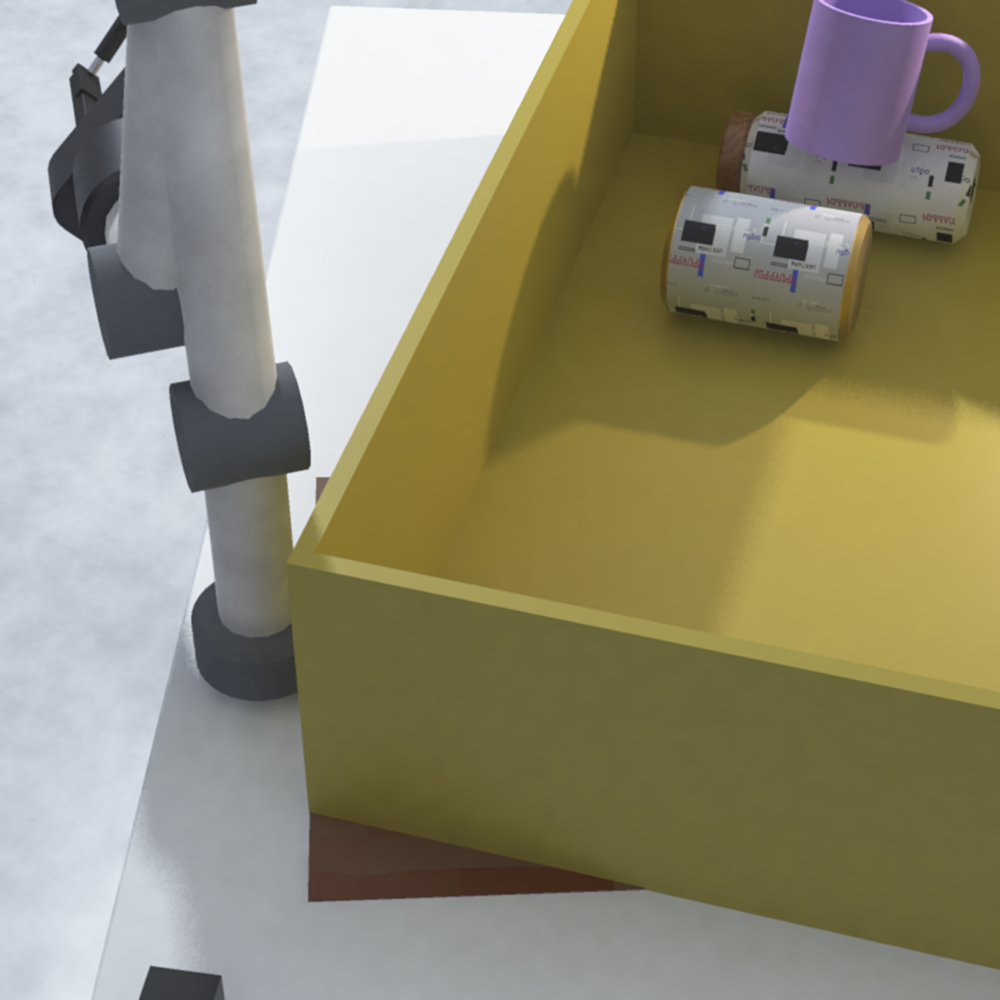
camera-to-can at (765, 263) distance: 4.9 feet
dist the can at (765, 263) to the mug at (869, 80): 0.4 feet
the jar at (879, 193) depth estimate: 5.2 feet
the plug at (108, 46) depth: 4.9 feet
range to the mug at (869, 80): 4.9 feet
